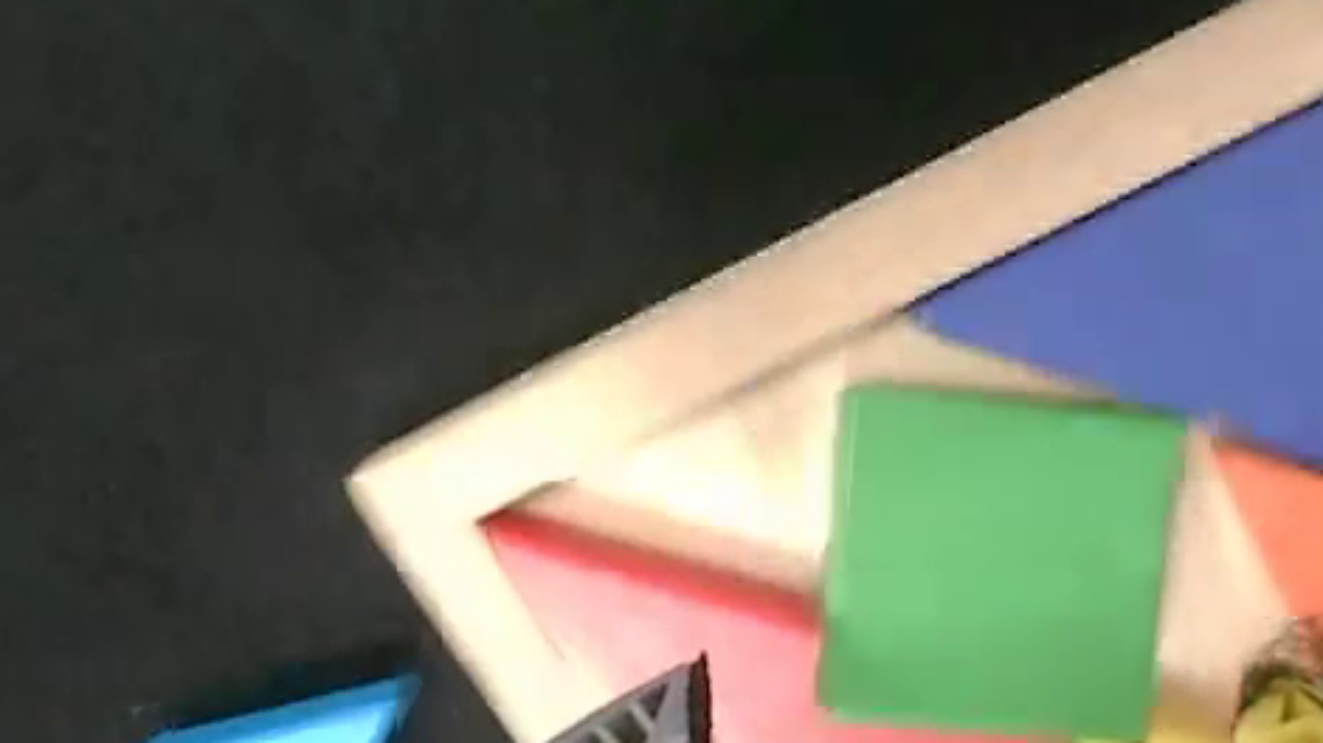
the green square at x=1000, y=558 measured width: 34 mm
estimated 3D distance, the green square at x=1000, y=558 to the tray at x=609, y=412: 43 mm
